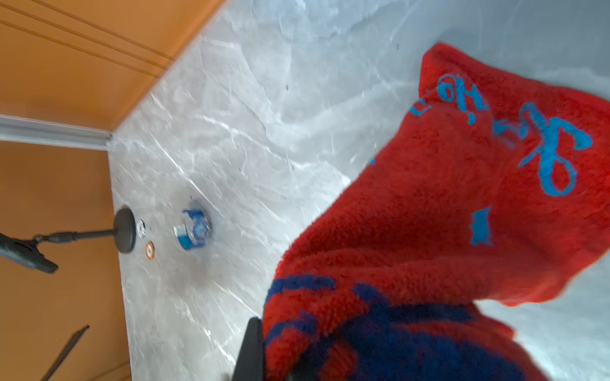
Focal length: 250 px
For this image, determine the depth of the surface at (x=531, y=199). (Unit: centimeters) Answer in JSON.
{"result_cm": 19.7}
Quick one: depth of the surface at (x=263, y=284)? (Unit: centimeters) Answer in JSON.
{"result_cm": 37.4}
Estimate the distance that separates the surface at (x=550, y=91) and the surface at (x=434, y=2). (Unit: centimeters) Answer in JSON.
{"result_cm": 12.5}
Range to the surface at (x=473, y=133)? (Unit: centimeters) Answer in JSON.
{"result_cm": 20.9}
closer one? the surface at (x=550, y=91) / the surface at (x=434, y=2)
Answer in JSON.
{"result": "surface at (x=550, y=91)"}
Tell me how far into the scene the surface at (x=360, y=30) sits, measured from the camera. (Unit: centimeters) Answer in JSON.
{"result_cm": 29.3}
So how far away from us is the surface at (x=407, y=36) in this picture? (Unit: centimeters) Answer in JSON.
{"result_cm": 26.6}
